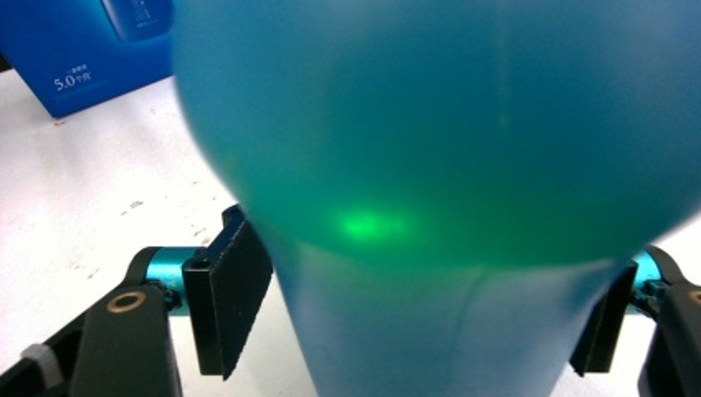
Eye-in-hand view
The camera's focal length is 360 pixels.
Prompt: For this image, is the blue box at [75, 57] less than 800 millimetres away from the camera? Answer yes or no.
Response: yes

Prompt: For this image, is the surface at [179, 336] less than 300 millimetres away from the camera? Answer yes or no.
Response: yes

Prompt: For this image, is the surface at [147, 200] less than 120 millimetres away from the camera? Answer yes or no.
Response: no

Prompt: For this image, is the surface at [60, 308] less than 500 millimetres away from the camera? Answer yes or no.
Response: yes

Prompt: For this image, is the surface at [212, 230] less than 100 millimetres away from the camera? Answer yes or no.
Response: no

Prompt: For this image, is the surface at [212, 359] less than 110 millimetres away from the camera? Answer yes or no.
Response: yes

